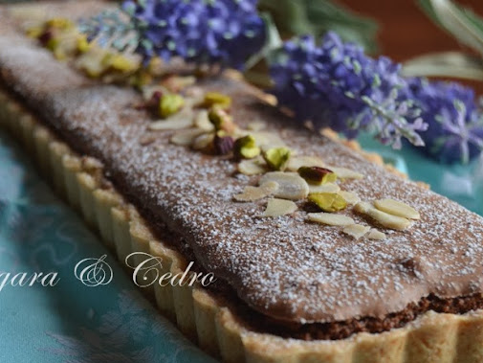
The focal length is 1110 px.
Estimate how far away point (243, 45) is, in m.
0.485
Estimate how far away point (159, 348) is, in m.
0.355
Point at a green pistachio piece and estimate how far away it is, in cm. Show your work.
Location: (328, 201)
Edge pixels: (307, 196), (346, 205)
Size in pixels = √((346 - 307)² + (205 - 196)²) = 40 px
Physical size ≈ 1.3 cm
Distance = focal length × physical size / size in pixels = 1110 × 1.3 / 40 = 36.1 cm
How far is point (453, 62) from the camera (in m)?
0.550
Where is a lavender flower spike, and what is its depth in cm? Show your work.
Location: (344, 90)
Edge pixels: (274, 57), (427, 126)
Size in pixels = √((427 - 274)² + (126 - 57)²) = 168 px
Physical size ≈ 6.6 cm
Distance = focal length × physical size / size in pixels = 1110 × 6.6 / 168 = 43.6 cm
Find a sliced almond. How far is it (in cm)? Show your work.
Location: (383, 216)
Edge pixels: (354, 206), (408, 226)
Size in pixels = √((408 - 354)² + (226 - 206)²) = 58 px
Physical size ≈ 1.9 cm
Distance = focal length × physical size / size in pixels = 1110 × 1.9 / 58 = 36.4 cm
